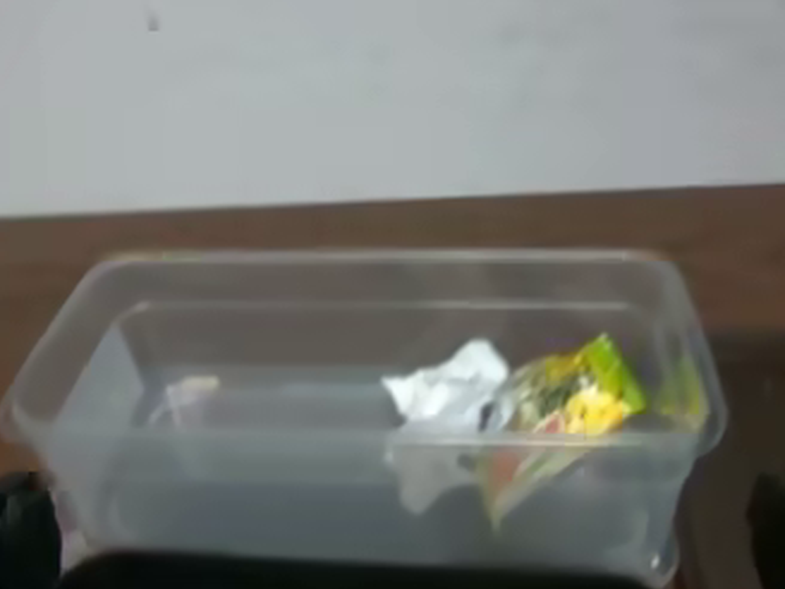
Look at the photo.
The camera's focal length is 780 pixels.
- Looking at the image, how far left or right of the fingertips is the tissue? No need to be exact.
- 28 mm right.
- Sideways, where's the wrapper compared to the fingertips? No need to be exact.
- 94 mm right.
- Question for the scene: gripper goes 400 mm ahead in its facing direction — is the wrapper still beyond it? Answer yes or no.
- No.
